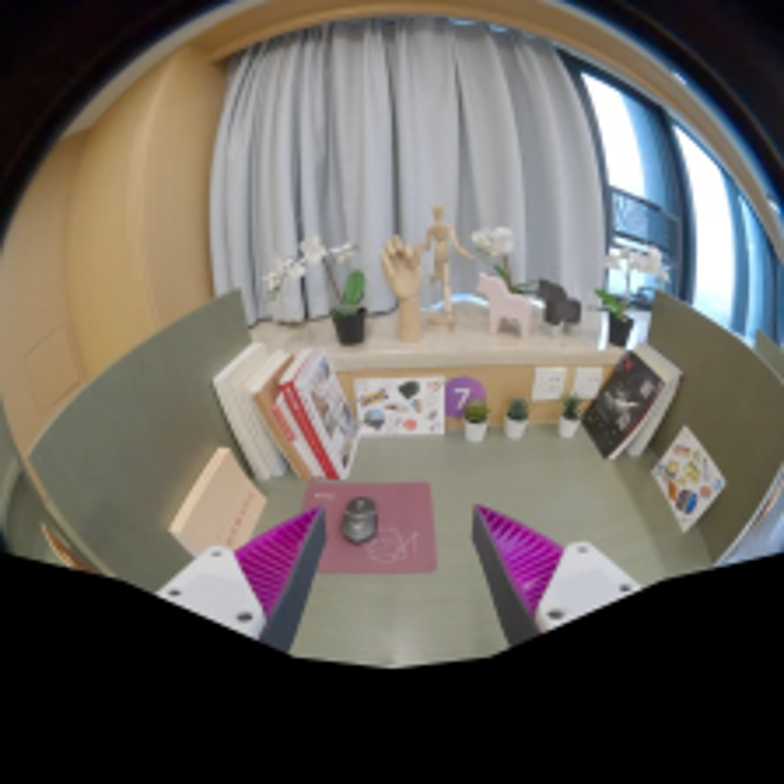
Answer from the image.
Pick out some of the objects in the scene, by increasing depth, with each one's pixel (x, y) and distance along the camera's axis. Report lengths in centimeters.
book: [222, 509]; 46.6 cm
dark pink mat: [404, 544]; 49.4 cm
book: [288, 386]; 53.4 cm
book: [264, 386]; 55.1 cm
book: [631, 386]; 58.1 cm
book: [320, 393]; 60.5 cm
white orchid plant: [288, 267]; 62.2 cm
book: [264, 456]; 63.0 cm
wooden hand model: [400, 264]; 64.6 cm
small potted plant: [572, 404]; 66.9 cm
white orchid plant: [502, 239]; 68.9 cm
small potted plant: [516, 421]; 69.2 cm
pink horse figurine: [502, 302]; 69.8 cm
wooden mannequin figure: [442, 236]; 70.1 cm
small potted plant: [474, 418]; 71.5 cm
purple round sign: [460, 390]; 72.2 cm
book: [386, 407]; 74.4 cm

